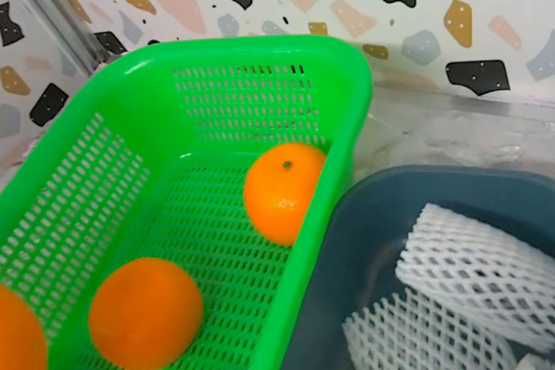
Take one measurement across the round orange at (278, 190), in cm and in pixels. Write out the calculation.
Physical span ≈ 6.7 cm
Opposite edges: (261, 233), (297, 143)
Span in the image = √((297 - 261)² + (233 - 143)²) = 97 px
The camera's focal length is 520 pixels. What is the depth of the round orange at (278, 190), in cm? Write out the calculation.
Depth = focal length × physical span / span in the image = 520 × 6.7 / 97 = 35.9 cm
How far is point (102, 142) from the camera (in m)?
0.445
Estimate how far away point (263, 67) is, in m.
0.416
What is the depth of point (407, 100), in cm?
47.6
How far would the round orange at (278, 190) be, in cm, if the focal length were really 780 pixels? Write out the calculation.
Depth = focal length × physical span / span in the image = 780 × 6.7 / 97 = 53.9 cm
